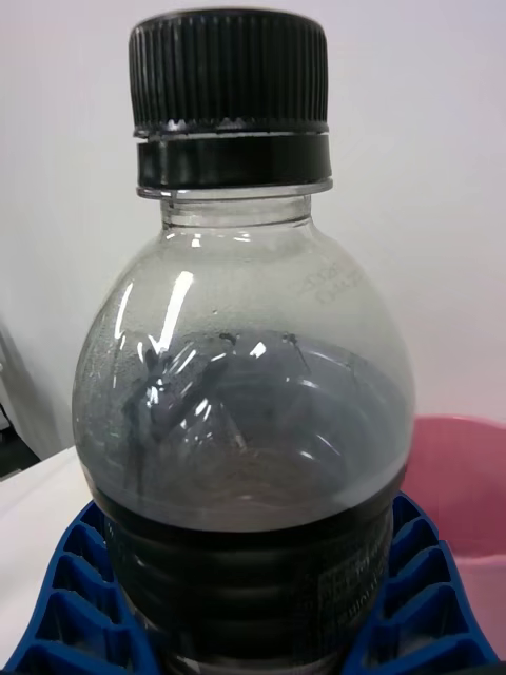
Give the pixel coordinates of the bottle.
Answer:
[249,423]

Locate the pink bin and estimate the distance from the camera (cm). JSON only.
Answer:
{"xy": [465, 496], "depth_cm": 36.5}

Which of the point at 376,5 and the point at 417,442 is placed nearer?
the point at 376,5

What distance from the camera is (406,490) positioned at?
0.386 metres

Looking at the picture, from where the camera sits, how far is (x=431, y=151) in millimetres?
319

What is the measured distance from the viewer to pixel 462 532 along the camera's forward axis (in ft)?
1.207

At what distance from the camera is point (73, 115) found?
0.711 m

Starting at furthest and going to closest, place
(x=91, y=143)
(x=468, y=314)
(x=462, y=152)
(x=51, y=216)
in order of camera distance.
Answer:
1. (x=51, y=216)
2. (x=91, y=143)
3. (x=468, y=314)
4. (x=462, y=152)

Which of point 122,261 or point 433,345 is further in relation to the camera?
point 122,261

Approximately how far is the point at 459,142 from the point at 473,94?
3.1 cm

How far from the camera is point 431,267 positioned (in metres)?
0.351

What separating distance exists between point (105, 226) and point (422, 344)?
610mm

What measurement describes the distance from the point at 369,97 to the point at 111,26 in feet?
1.389

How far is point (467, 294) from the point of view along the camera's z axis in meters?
0.337

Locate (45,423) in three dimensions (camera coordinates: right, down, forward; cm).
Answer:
(-94.5, 38.6, 192.1)

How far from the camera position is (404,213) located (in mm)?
353

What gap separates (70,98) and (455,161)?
2.170 feet

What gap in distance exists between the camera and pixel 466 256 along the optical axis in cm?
32.7

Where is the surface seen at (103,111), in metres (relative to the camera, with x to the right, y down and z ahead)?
(-0.225, -0.356, 0.637)
